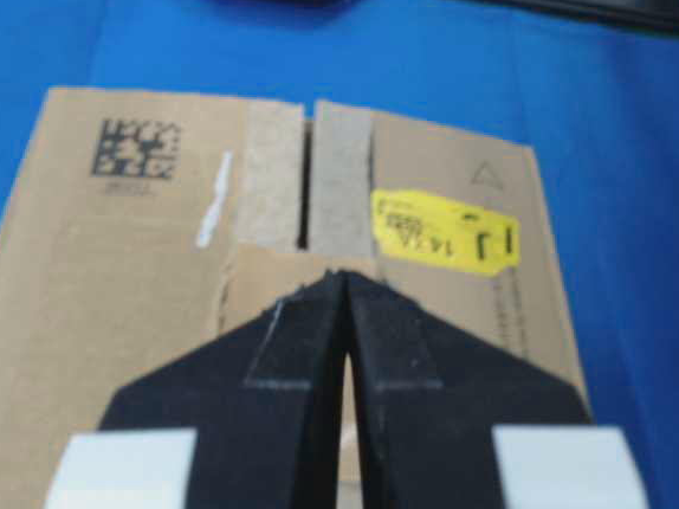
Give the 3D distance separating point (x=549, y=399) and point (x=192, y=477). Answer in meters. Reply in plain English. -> My estimate is 0.043 m.
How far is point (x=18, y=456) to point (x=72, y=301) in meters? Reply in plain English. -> My estimate is 0.055 m.
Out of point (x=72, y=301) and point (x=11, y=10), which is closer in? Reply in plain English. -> Point (x=72, y=301) is nearer the lens.
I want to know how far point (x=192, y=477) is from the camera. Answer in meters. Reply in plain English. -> Somewhere near 0.079 m.
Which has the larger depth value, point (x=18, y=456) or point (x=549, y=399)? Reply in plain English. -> I think point (x=18, y=456).
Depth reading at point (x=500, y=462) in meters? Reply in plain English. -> 0.080 m.
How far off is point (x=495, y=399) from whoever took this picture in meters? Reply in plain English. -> About 0.094 m.
